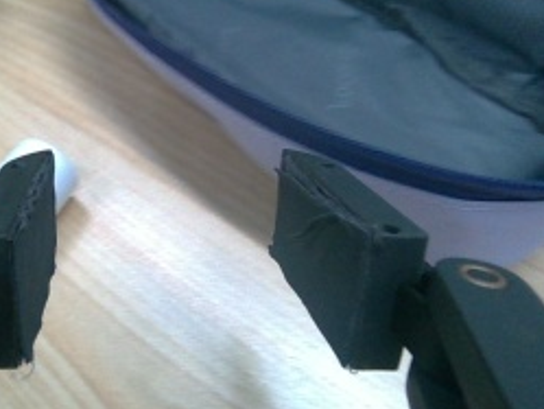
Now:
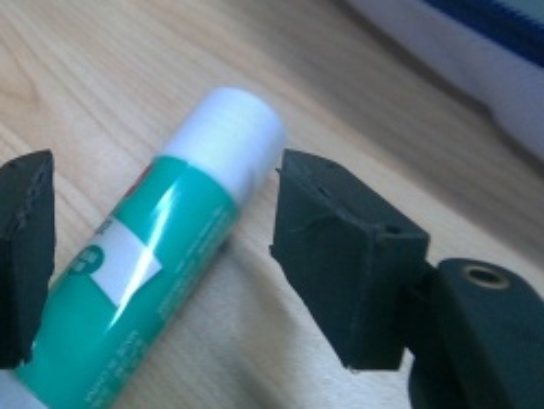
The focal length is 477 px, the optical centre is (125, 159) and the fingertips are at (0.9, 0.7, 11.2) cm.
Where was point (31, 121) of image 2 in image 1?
out of view
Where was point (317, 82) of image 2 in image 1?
[126, 125]
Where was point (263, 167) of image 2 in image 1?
[59, 194]
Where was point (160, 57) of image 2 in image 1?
[9, 118]
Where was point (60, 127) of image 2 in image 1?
out of view
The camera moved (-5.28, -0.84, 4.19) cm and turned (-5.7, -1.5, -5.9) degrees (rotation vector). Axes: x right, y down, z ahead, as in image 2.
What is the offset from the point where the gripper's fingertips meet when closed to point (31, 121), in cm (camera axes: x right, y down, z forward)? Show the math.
In image 1: out of view, so can't triangulate
Depth by eye ~ 14.9 cm
Right of the camera = (x - centre x) * depth / focal length = (31 - 125) * 14.9 / 477 = -2.9 cm
Down from the camera = (y - centre y) * depth / focal length = (121 - 159) * 14.9 / 477 = -1.2 cm
Offset = (right, down, depth) - fingertips = (-2.9, -1.2, 14.9) - (0.9, 0.7, 11.2) = (-3.8, -1.9, 3.7) cm
Between the fingers? no
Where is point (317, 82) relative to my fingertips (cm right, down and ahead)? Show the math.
In image 1: (126, 125)
Lens distortion: small
Corrected for the turn = (126, 125) rotated by (5.7, 1.5, 5.9) degrees = (145, 78)
Disparity in x = 145 - 317 = -172 px
Pixels from centre = 145 - 125 = 20 px
Depth = (focal length * move right - pixels from centre * move ahead) / disparity = (477 * (-5.28) - 20 * 4.19) / (-172) = (-2518.56 - 83.8) / (-172) = -2602.36 / (-172) = 15.1 cm
Right of the camera = (x - centre x) * depth / focal length = (317 - 125) * 15.1 / 477 = 6.1 cm
Down from the camera = (y - centre y) * depth / focal length = (82 - 159) * 15.1 / 477 = -2.4 cm
Offset = (right, down, depth) - fingertips = (6.1, -2.4, 15.1) - (0.9, 0.7, 11.2) = (5.2, -3.1, 3.9) cm
Between the fingers? no
